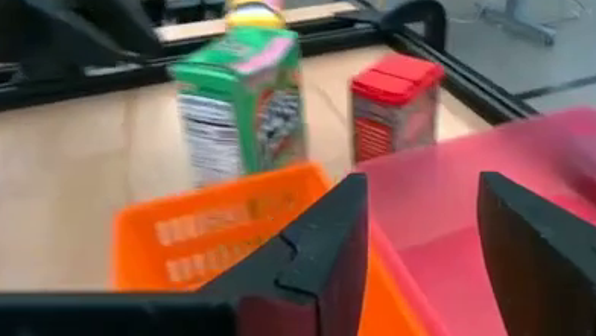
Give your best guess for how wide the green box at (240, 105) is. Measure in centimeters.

7.4 centimeters

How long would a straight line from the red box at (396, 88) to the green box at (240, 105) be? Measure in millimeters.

104 millimeters

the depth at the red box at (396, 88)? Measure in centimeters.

32.2 centimeters

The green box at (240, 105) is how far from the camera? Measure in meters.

0.265 meters

